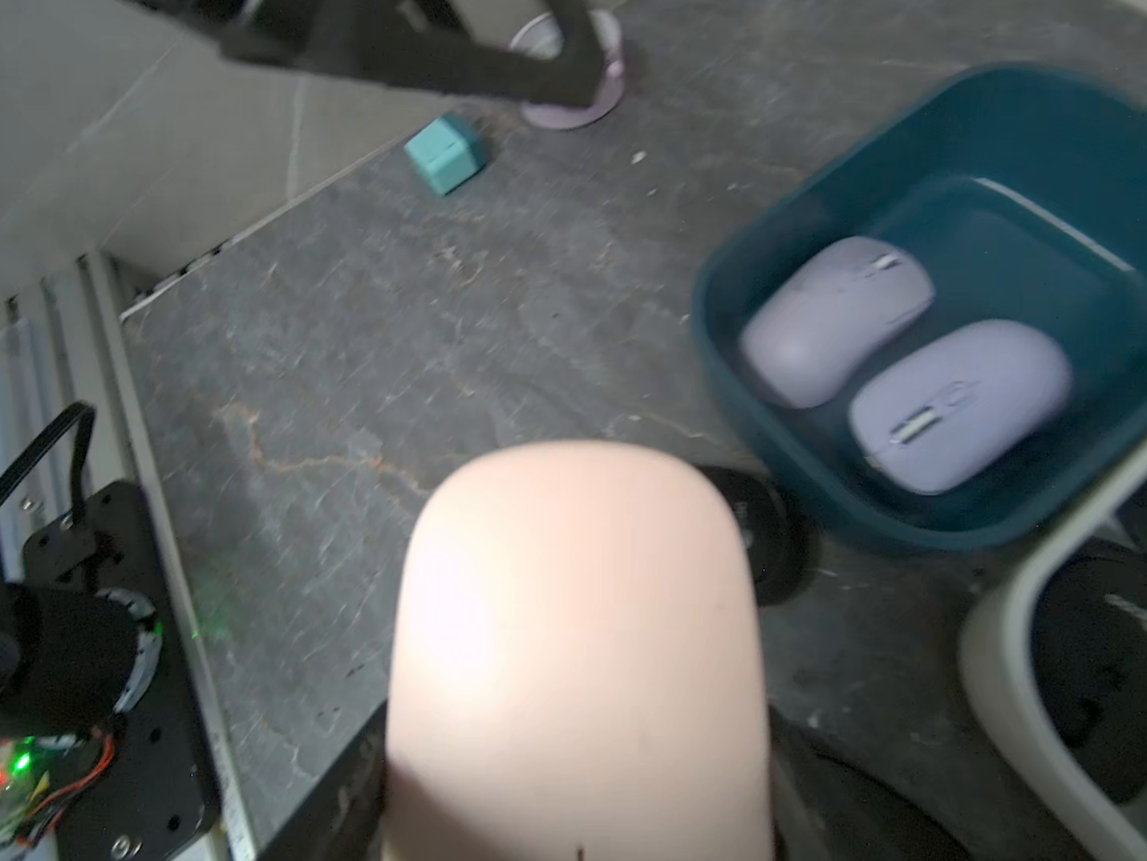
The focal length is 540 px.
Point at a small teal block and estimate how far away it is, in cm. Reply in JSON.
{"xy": [444, 152], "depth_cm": 38.4}
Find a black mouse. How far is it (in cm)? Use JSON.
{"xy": [1118, 630], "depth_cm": 20.3}
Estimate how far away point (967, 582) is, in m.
0.25
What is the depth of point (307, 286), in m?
0.39
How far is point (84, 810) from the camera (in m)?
0.26
